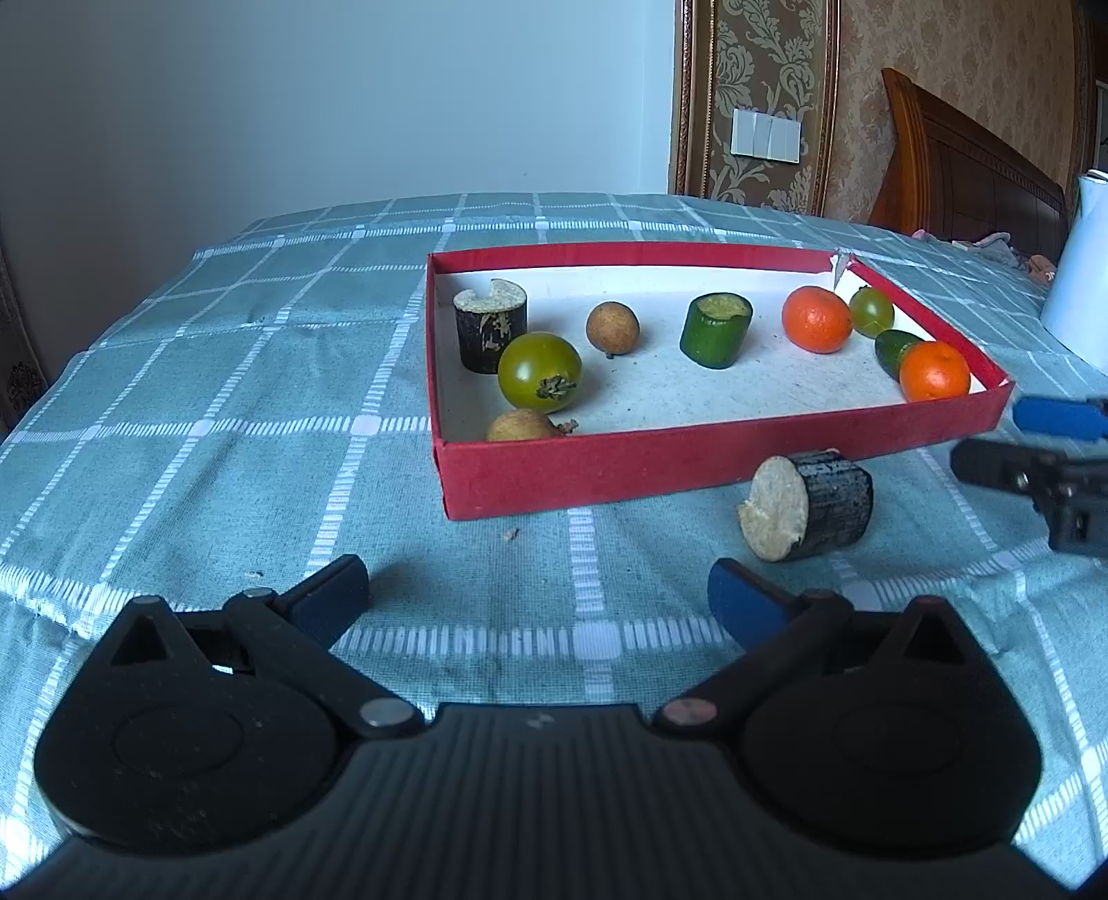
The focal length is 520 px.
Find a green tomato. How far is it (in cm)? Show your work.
Pixel: (540, 363)
Edge pixels: (499, 364), (580, 378)
Size in pixels = sqrt((580 - 499)^2 + (378 - 364)^2) = 82 px
Actual size: about 3.3 cm
Depth = focal length * actual size / size in pixels = 520 * 3.3 / 82 = 20.9 cm
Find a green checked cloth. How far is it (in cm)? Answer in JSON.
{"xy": [240, 435], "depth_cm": 21.2}
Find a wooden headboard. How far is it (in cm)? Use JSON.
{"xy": [933, 195], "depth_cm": 86.7}
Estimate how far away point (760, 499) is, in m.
0.163
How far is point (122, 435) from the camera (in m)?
0.210
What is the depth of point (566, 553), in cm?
16.5
